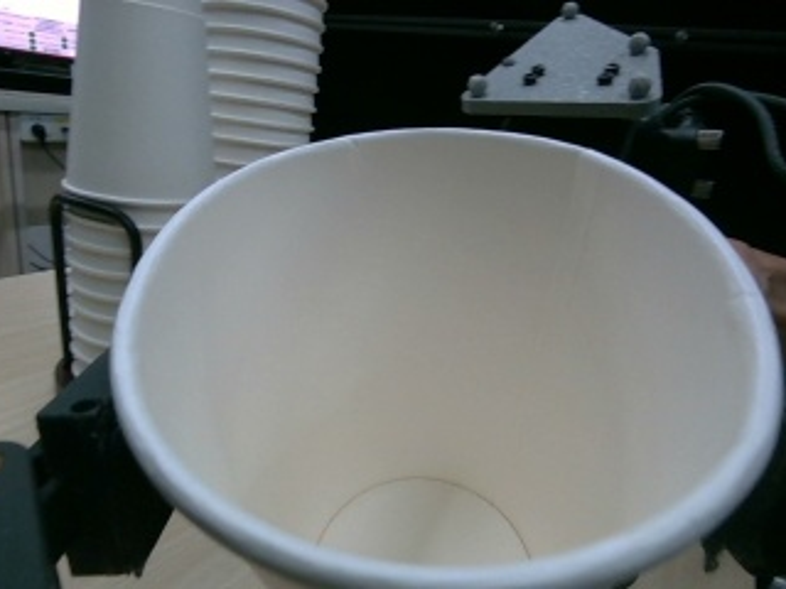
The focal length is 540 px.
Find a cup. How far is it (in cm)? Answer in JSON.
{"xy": [445, 357], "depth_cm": 12.8}
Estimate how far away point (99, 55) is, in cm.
26.9
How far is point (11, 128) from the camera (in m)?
1.496
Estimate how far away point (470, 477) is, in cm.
14.2
